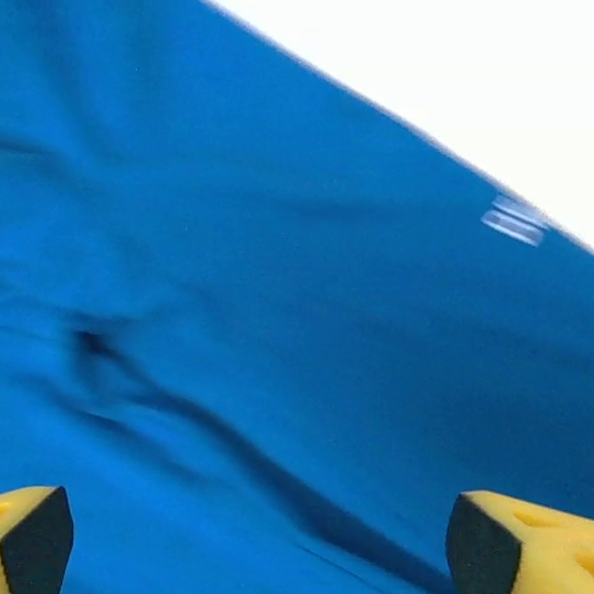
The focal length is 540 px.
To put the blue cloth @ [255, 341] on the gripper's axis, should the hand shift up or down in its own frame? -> down
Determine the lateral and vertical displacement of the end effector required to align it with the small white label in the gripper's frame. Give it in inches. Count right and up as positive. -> (4, 1)
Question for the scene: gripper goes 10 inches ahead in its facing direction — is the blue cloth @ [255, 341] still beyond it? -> No
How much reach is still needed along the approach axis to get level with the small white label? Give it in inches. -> 5
